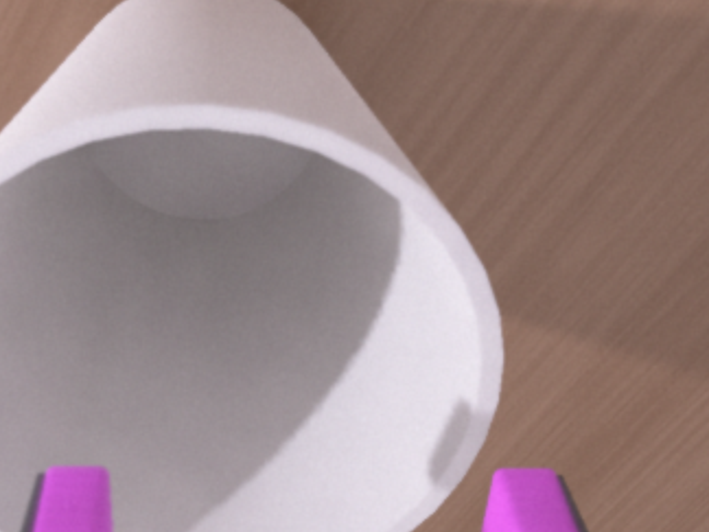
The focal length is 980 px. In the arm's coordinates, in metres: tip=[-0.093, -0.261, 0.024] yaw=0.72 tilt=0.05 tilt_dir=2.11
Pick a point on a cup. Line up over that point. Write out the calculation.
Cup: at (195, 309)
Spot straight below the gripper: (261, 117)
Error right in the picture ≈ -0.014 m
Error up in the picture ≈ -0.031 m
Picture right, in the arm's axes = (cos(yaw), sin(yaw)) = (cos(0.72), sin(0.72)) = (0.752, 0.659)
Picture up, in the arm's axes = (-sin(yaw), cos(yaw)) = (-0.659, 0.752)
Move = error right · picture right + error up · picture up = -0.014 · (0.752, 0.659) + (-0.031) · (-0.659, 0.752) = (0.010, -0.033) m
Target = tip + move = (-0.093, -0.261) + (0.010, -0.033) = (-0.083, -0.294) m
Length of the move = √(0.010² + (-0.033)²) = 0.034 m
Already lined up (within 0.02 m)? 0.034 ≥ 0.02, so no
